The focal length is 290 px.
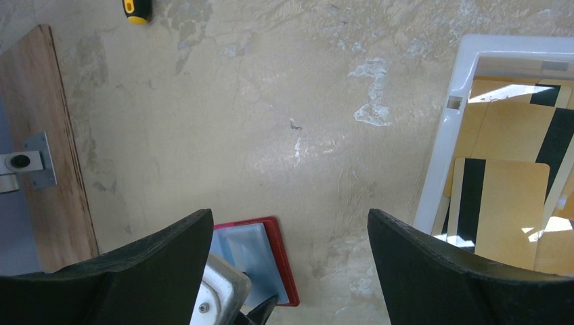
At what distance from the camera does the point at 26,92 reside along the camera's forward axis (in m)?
0.541

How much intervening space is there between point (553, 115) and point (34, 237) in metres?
0.850

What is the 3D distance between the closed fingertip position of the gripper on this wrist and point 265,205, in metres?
0.181

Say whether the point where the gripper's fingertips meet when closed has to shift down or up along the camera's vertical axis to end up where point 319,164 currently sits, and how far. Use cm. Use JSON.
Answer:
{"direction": "up", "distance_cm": 2.8}

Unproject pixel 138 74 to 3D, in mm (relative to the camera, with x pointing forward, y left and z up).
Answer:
(401, 212, 127)

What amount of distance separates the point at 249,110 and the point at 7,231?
0.657 metres

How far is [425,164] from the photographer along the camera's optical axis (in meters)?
0.241

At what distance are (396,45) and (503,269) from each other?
0.210 meters

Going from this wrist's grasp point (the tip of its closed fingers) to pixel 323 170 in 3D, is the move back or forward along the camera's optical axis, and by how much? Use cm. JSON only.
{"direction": "forward", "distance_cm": 13.8}

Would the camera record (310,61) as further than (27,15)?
No

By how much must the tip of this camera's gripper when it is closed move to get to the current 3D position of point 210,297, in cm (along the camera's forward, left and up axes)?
(2.2, 4.6, -5.0)

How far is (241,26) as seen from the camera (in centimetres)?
31.0

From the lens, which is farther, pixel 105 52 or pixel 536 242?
pixel 105 52

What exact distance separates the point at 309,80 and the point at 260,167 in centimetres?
10.6

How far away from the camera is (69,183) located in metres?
0.512

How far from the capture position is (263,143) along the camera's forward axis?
1.037 feet

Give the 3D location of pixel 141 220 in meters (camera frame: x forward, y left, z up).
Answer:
(0.443, 0.230, -0.082)

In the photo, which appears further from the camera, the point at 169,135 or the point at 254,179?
the point at 169,135

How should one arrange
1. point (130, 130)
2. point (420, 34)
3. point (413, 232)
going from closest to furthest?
1. point (413, 232)
2. point (420, 34)
3. point (130, 130)

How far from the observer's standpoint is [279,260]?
323 mm

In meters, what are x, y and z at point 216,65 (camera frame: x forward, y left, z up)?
(0.333, 0.087, 0.115)

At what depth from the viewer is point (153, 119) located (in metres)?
0.398

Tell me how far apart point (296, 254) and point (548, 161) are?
22.7 cm

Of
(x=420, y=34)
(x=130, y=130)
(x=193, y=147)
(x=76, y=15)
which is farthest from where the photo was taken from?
(x=76, y=15)

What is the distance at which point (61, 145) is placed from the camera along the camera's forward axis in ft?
1.669

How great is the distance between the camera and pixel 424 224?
17.5 cm

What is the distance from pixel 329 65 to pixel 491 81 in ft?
0.421
